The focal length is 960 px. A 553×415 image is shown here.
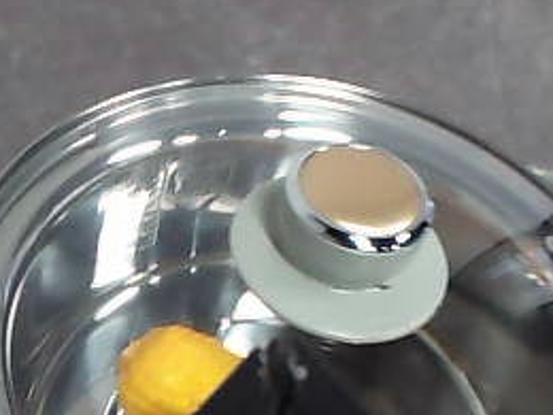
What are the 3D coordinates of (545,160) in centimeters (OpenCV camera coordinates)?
(17.6, -3.1, 63.1)

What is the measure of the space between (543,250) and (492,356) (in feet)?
0.16

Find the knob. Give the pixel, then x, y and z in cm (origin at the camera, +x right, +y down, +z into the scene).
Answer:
[343,243], at (1.9, 1.0, 27.5)

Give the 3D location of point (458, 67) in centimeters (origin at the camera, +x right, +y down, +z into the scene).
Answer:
(13.0, -10.1, 68.9)

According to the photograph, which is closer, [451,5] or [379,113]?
[379,113]

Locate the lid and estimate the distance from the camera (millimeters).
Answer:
(317, 307), 284 millimeters

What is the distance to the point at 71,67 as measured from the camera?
604 millimetres

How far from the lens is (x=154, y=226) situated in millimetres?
383

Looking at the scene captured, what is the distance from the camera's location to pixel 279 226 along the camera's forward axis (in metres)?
0.29

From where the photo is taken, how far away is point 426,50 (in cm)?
69.7

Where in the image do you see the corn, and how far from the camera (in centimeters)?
(173, 379), 35.1 centimeters

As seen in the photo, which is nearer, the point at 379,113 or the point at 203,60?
the point at 379,113

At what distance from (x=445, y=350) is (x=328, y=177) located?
6.00 inches

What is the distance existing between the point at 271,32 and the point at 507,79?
0.17 m

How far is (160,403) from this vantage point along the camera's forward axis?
34.7 cm

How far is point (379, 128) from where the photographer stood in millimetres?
405

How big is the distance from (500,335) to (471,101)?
0.997ft

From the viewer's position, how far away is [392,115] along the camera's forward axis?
16.08 inches

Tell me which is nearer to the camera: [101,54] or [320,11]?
[101,54]

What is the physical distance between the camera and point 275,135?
0.40 m
